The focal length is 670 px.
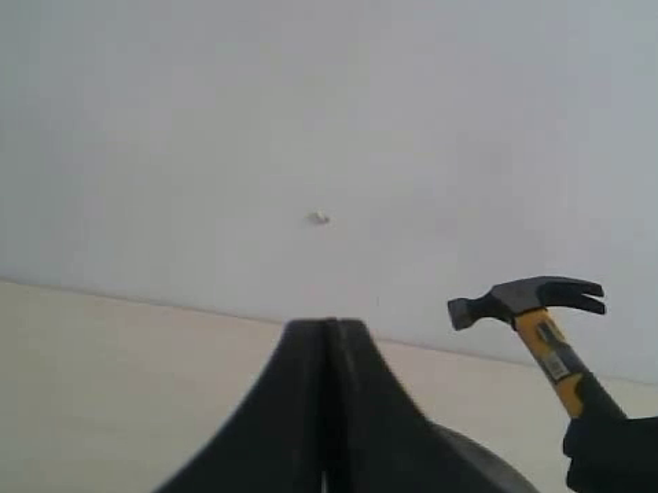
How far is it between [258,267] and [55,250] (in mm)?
203

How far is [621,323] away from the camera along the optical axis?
79.9 cm

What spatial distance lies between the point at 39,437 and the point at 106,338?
153 mm

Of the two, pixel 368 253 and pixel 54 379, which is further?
pixel 368 253

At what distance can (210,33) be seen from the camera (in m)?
0.606

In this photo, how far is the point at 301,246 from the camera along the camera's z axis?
0.710 meters

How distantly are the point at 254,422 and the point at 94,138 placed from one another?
1.986ft

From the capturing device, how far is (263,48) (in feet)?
2.024

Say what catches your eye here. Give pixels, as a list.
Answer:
- hammer [532,301]

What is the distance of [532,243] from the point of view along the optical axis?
739 millimetres

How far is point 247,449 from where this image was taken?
0.078 meters

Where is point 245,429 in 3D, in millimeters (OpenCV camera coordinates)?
(-10, 21, 82)

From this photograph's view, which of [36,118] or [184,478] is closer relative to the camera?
[184,478]

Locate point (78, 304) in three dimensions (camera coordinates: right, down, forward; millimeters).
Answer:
(-245, 56, 672)

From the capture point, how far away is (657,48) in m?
0.661

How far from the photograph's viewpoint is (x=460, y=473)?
7.5 centimetres

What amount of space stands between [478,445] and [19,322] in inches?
16.28
